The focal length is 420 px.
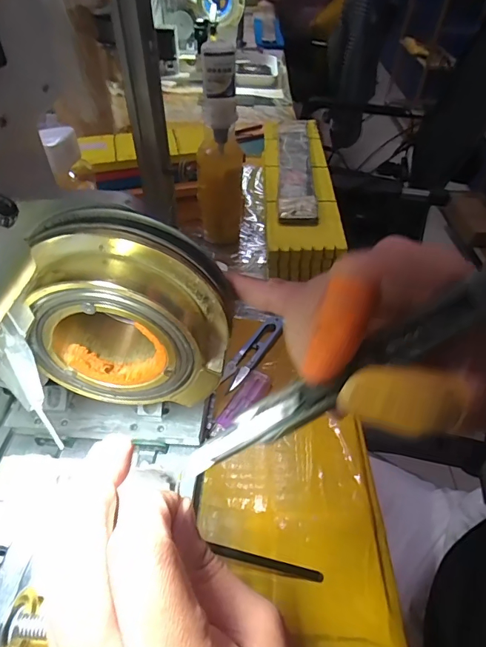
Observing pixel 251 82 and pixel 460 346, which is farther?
pixel 251 82

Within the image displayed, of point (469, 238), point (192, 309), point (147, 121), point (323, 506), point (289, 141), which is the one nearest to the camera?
point (192, 309)

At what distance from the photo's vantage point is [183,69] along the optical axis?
3.422 ft

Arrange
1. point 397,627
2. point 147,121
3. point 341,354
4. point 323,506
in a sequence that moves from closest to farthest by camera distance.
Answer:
point 341,354 < point 397,627 < point 323,506 < point 147,121

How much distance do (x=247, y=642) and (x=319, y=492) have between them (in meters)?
0.164

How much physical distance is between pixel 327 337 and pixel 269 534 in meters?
0.192

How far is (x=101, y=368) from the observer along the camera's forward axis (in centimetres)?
24.4

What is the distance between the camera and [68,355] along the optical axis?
235 millimetres

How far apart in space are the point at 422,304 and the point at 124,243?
0.134 meters

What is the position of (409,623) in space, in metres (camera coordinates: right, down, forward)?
(0.135, 0.244, 0.342)

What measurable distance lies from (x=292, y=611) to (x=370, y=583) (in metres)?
0.054

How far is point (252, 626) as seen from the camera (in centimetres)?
15.8

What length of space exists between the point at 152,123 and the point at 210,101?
126 millimetres

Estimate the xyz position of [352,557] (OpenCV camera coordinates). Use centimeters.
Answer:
(7.3, 15.7, 28.2)

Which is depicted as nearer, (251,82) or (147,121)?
(147,121)

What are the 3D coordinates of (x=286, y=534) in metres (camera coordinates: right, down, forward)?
(0.030, 0.146, 0.292)

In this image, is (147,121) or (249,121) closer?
(147,121)

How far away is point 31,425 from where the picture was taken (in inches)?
12.26

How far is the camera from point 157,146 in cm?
36.0

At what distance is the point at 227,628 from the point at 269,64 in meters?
1.283

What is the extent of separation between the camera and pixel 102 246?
19.9 centimetres

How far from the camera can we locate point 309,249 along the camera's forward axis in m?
0.437

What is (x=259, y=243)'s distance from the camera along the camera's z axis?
1.835 ft
